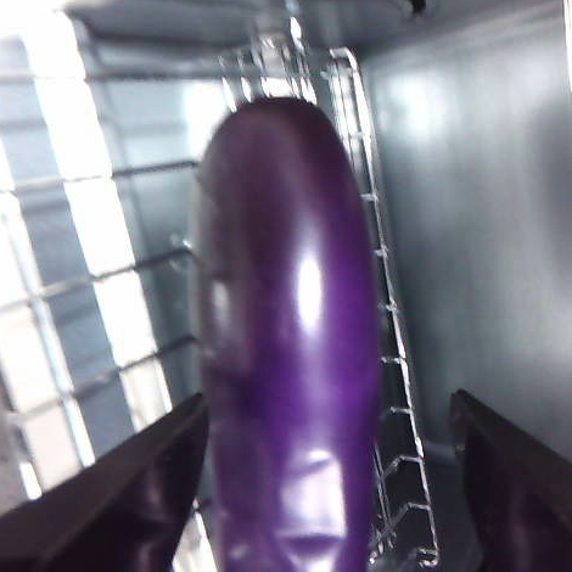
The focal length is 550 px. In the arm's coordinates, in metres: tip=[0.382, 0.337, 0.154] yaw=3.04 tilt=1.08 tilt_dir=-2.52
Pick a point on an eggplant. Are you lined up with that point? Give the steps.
Eggplant: at (287, 340)
Where the gripper would land if it went straight down: (332, 410)
Gap right in the image ≈ -0.018 m
Gap up in the image ≈ 0.013 m
Image right, in the arm's axes = (cos(yaw), sin(yaw)) = (cos(3.04), sin(3.04)) = (-0.995, 0.101)
Image up, in the arm's axes = (-sin(yaw), cos(yaw)) = (-0.101, -0.995)
Move = gap right × image right + gap up × image up = -0.018 × (-0.995, 0.101) + 0.013 × (-0.101, -0.995) = (0.017, -0.015) m
Target = tip + move = (0.382, 0.337) + (0.017, -0.015) = (0.399, 0.322) m
Distance to move = √(0.017² + (-0.015)²) = 0.023 m
Lined up (within 0.02 m)? 0.023 ≥ 0.02, so no
